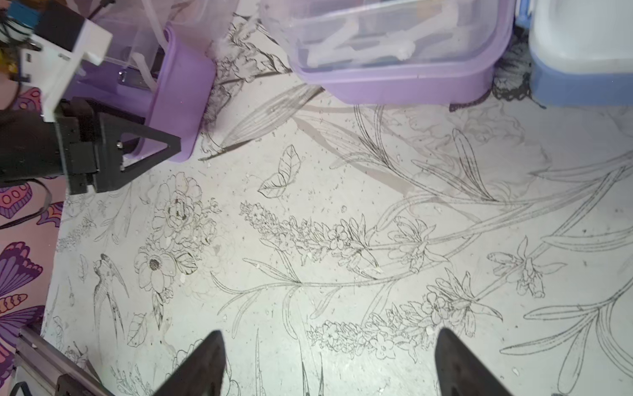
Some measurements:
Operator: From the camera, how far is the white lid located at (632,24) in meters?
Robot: Measured from the camera, the white lid located at (632,24) is 0.117 m away.
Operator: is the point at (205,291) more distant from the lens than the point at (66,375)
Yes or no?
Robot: no
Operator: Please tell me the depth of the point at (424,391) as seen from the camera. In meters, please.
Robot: The camera sees the point at (424,391) at a depth of 0.231 m.
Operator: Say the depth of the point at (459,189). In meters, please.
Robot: The camera depth at the point at (459,189) is 0.229 m.
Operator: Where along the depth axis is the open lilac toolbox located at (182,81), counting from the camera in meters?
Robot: The camera depth at the open lilac toolbox located at (182,81) is 0.359 m.
